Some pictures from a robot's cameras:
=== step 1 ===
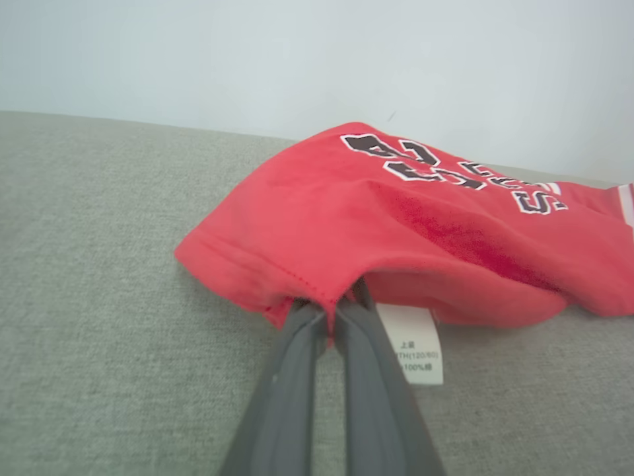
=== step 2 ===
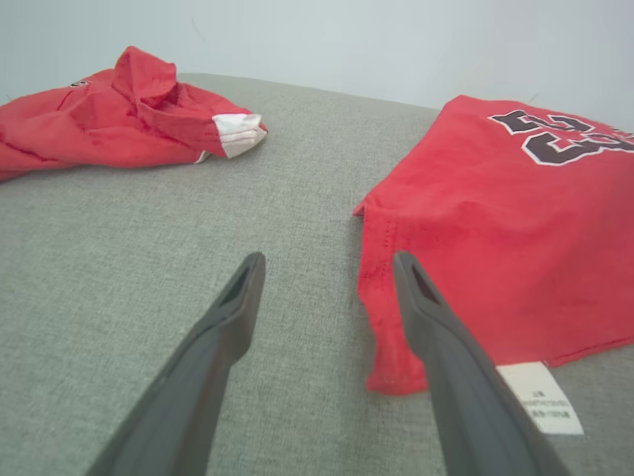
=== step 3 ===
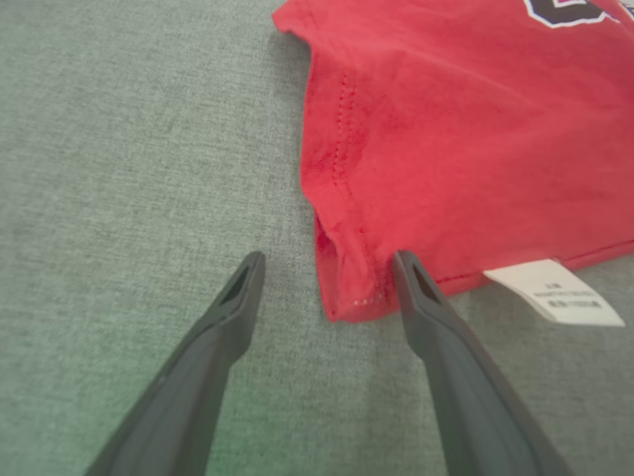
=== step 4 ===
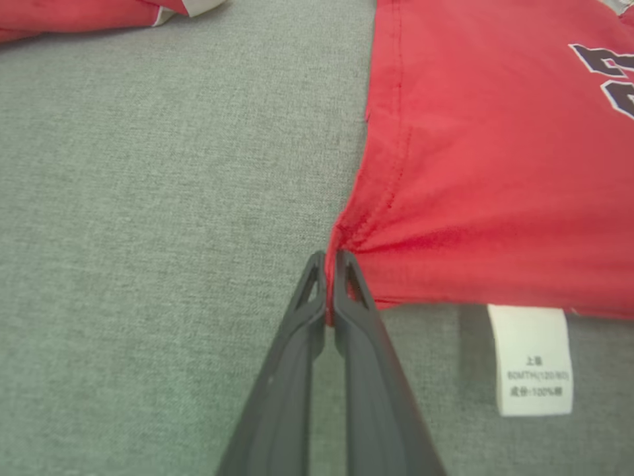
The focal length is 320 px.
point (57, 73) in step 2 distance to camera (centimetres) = 64.9
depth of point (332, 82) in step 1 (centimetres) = 49.9
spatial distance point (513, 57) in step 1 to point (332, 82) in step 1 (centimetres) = 29.4
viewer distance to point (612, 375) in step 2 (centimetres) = 14.3
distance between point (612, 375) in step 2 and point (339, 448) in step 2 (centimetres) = 13.8
